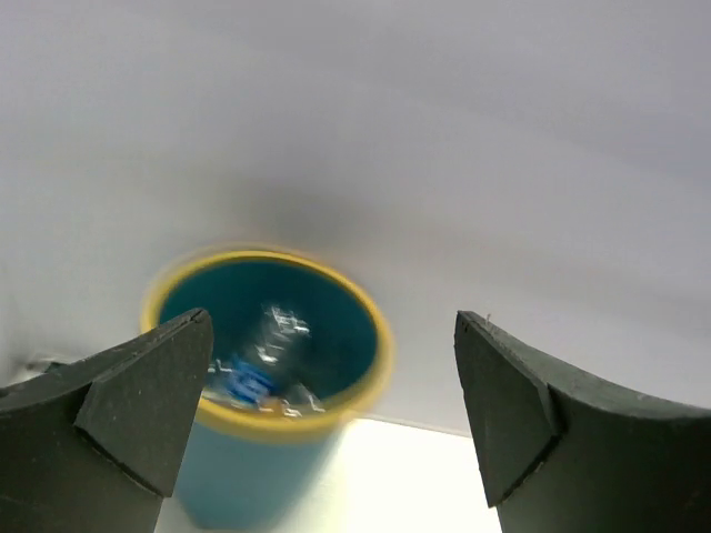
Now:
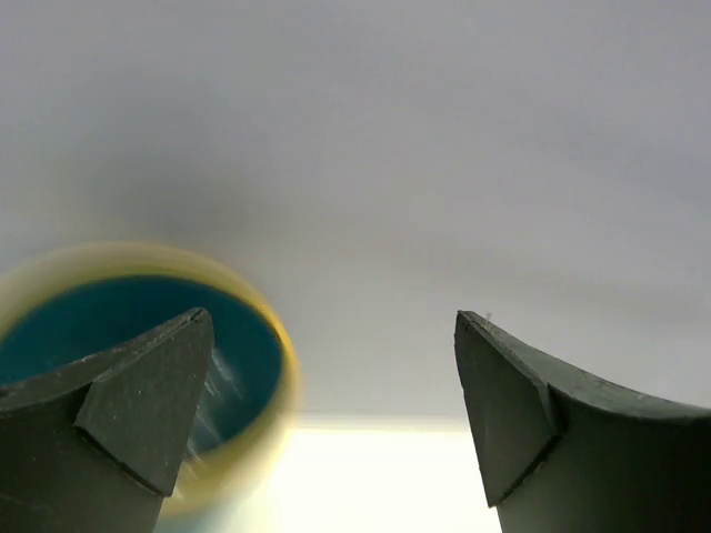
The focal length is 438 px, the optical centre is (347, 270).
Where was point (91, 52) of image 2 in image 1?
[246, 80]
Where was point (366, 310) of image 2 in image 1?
[459, 307]
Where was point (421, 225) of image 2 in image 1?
[514, 226]
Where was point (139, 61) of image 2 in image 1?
[279, 85]
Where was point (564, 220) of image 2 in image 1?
[672, 226]
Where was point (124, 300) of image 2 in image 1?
[253, 278]
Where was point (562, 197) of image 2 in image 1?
[668, 201]
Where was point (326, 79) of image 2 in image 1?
[427, 93]
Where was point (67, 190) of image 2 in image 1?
[219, 187]
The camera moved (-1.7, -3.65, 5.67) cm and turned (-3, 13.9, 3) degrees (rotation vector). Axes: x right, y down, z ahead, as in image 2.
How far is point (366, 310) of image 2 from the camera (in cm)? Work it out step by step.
Same point in image 1: (459, 307)
Lens distortion: small
Corrected for the turn = (459, 307) rotated by (3, -13.9, -3) degrees = (351, 280)
Parallax in y = 280 - 310 = -30 px
Pixels from centre = 280 - 270 = 10 px
Depth = (focal length × move down - pixels from centre × move ahead) / parallax = (438 × (-3.65) - 10 × 5.67) / (-30) = (-1598.7 - 56.7) / (-30) = -1655.4 / (-30) = 55.2 cm
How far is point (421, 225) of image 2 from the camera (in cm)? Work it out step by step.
Same point in image 1: (514, 226)
Lens distortion: small
Corrected for the turn = (514, 226) rotated by (3, -13.9, -3) degrees = (398, 200)
Parallax in y = 200 - 225 = -25 px
Pixels from centre = 200 - 270 = -70 px
Depth = (focal length × move down - pixels from centre × move ahead) / parallax = (438 × (-3.65) - (-70) × 5.67) / (-25) = (-1598.7 - (-396.9)) / (-25) = -1201.8 / (-25) = 48.1 cm
